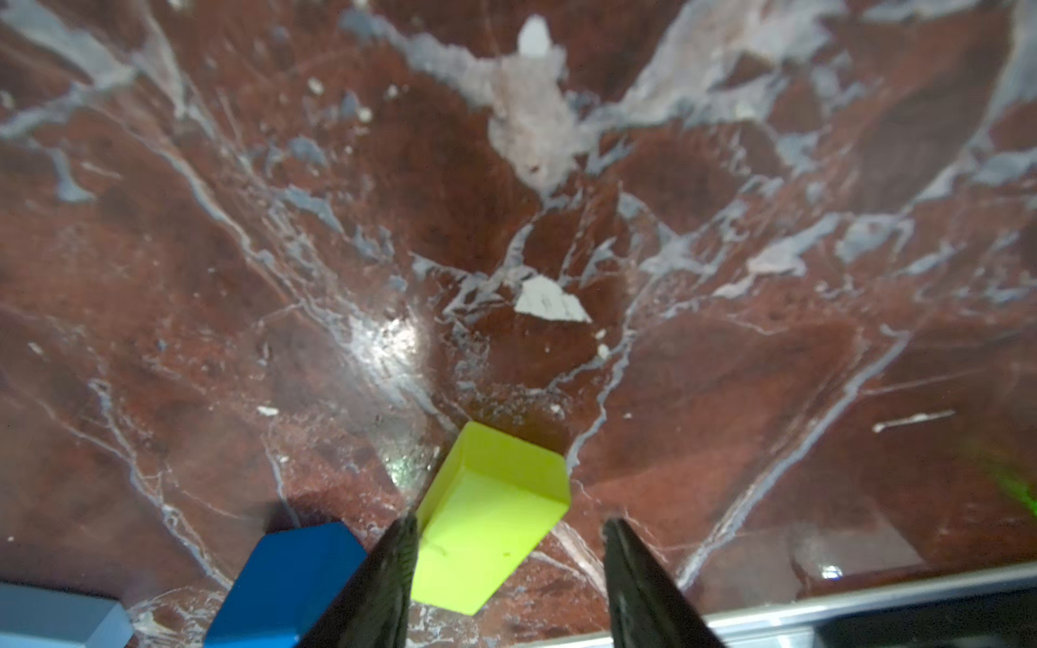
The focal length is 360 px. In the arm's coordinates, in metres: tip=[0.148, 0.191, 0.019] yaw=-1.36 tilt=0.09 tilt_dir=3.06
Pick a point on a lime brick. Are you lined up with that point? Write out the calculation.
Lime brick: pixel (493, 517)
Spot straight below the gripper: (512, 531)
Gap right in the image ≈ -0.005 m
Gap up in the image ≈ 0.006 m
Image right, in the arm's axes = (cos(yaw), sin(yaw)) = (cos(-1.36), sin(-1.36)) = (0.209, -0.978)
Image up, in the arm's axes = (-sin(yaw), cos(yaw)) = (0.978, 0.209)
Move = gap right × image right + gap up × image up = -0.005 × (0.209, -0.978) + 0.006 × (0.978, 0.209) = (0.005, 0.006) m
Target = tip + move = (0.148, 0.191) + (0.005, 0.006) = (0.153, 0.197) m
Length of the move = √(0.005² + 0.006²) = 0.008 m
Lined up (within 0.02 m)? 0.008 < 0.02, so yes
